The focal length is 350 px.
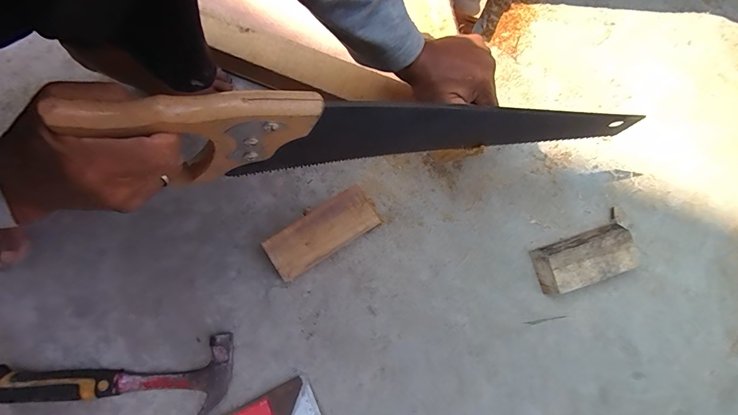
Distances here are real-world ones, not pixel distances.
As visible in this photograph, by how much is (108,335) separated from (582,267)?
22.64 inches

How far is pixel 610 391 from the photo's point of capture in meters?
0.427

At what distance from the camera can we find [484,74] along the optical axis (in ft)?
1.182

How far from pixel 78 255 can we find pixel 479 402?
20.98 inches

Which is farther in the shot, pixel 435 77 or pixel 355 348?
pixel 355 348

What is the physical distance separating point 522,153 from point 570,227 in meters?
0.119

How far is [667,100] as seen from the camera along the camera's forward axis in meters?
0.522

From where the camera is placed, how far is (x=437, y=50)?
14.77 inches

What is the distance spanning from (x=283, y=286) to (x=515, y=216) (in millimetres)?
318

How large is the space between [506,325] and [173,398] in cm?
40.5

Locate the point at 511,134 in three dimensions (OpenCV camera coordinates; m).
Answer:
(0.153, -0.078, 0.378)

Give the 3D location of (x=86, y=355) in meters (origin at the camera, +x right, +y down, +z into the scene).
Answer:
(-0.335, 0.176, 0.418)

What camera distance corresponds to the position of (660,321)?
1.476ft

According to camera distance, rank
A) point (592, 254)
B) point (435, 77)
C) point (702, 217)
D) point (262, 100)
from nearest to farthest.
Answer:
point (262, 100)
point (435, 77)
point (592, 254)
point (702, 217)

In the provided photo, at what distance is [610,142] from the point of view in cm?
49.8

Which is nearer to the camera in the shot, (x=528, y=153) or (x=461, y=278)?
(x=461, y=278)

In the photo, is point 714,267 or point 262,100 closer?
point 262,100

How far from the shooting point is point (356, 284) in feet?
1.462

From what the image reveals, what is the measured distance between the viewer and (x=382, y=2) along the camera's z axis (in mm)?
334

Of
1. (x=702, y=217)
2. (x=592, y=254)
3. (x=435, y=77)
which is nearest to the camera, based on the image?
(x=435, y=77)

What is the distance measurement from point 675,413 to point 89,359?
70.1 centimetres

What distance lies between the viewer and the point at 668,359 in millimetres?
435

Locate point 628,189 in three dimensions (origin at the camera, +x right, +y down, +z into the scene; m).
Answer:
(0.360, -0.025, 0.488)
